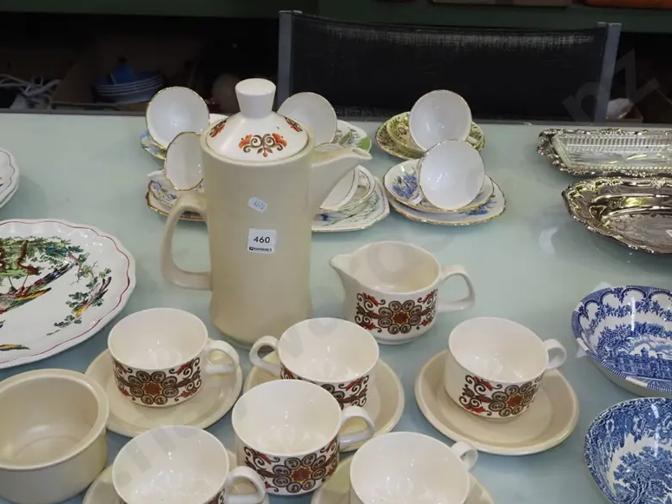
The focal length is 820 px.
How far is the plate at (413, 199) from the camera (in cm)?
104.9
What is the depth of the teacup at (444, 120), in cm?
114.3
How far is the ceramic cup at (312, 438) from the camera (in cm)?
70.6
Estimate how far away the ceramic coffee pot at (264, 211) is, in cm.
79.8
